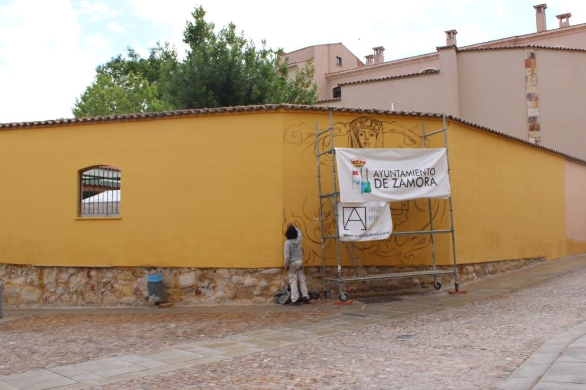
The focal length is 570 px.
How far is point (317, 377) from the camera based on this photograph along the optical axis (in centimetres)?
584

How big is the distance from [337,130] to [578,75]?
630 inches

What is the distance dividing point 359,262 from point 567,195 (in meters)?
10.9

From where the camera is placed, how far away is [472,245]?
13112 mm

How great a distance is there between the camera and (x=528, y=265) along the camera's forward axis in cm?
1585

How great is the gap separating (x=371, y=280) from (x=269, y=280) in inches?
79.6

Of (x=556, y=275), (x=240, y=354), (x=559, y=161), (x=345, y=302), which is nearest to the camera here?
(x=240, y=354)

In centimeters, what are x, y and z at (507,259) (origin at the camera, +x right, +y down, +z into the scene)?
(549, 164, 1475)

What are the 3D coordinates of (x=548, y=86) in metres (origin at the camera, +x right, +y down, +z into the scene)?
(10.33, -4.42, 23.17)

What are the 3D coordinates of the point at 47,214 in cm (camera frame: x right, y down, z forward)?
(-562, 45, 1294)

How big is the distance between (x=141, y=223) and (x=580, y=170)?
638 inches

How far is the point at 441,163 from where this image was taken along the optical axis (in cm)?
1141

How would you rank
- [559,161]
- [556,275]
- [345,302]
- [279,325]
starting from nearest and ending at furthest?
[279,325]
[345,302]
[556,275]
[559,161]

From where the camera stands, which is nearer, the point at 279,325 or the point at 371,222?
the point at 279,325

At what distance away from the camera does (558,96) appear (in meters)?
23.2

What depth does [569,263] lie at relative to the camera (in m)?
16.7

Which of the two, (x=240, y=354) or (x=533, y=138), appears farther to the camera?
(x=533, y=138)

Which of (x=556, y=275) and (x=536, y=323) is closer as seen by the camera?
(x=536, y=323)

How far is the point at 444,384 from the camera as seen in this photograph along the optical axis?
17.7 feet

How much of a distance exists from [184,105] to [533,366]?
2000 centimetres

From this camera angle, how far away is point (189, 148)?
39.3 ft

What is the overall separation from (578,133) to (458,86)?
16.8 feet

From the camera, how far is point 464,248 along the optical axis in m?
12.8
